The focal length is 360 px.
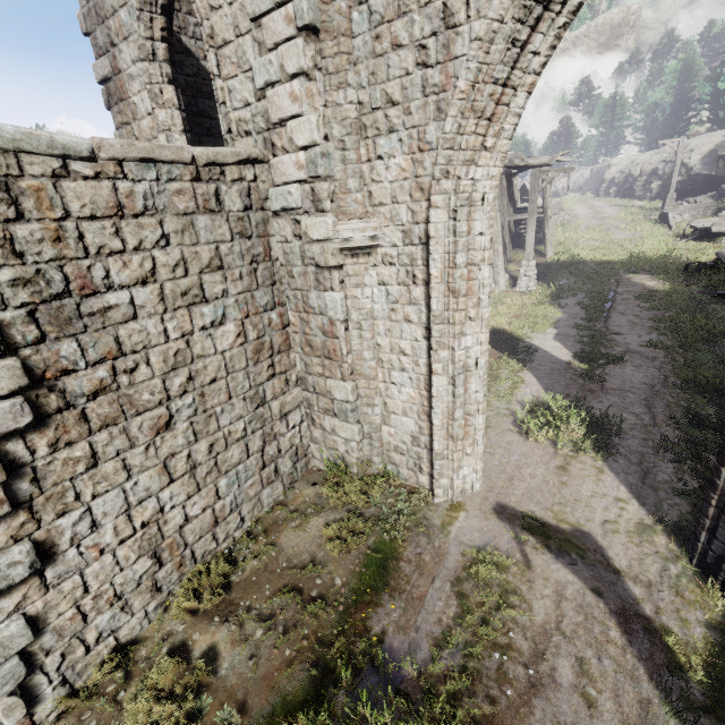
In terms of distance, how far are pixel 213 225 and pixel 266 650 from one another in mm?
6093

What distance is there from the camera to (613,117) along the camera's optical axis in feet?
178

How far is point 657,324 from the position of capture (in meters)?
11.2

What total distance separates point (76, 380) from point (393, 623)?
513 cm

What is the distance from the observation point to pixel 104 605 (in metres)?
4.97

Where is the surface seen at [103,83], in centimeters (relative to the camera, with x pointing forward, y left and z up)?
(776, 554, 598)

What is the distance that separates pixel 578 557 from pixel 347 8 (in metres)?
8.24

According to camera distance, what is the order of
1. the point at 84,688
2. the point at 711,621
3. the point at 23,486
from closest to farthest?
the point at 23,486, the point at 711,621, the point at 84,688

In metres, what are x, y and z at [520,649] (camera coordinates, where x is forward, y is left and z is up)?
(4.47, -1.95, -3.54)

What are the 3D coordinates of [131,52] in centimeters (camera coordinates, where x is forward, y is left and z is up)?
(689, 438, 589)

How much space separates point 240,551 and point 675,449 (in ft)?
27.2

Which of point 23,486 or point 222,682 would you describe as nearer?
point 23,486

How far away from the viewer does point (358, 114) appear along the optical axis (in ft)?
17.0

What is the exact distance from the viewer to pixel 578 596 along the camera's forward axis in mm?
4895

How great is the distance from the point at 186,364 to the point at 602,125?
7414 cm

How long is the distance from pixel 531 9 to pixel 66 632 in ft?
29.6

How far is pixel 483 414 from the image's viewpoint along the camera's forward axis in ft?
19.9

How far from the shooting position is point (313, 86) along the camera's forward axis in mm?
4988

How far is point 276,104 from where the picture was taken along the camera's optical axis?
210 inches

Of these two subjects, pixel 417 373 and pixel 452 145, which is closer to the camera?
pixel 452 145

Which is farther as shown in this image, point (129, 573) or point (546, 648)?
point (129, 573)

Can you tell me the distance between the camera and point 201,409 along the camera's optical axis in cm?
571

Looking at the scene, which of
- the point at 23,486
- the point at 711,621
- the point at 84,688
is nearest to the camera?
the point at 23,486
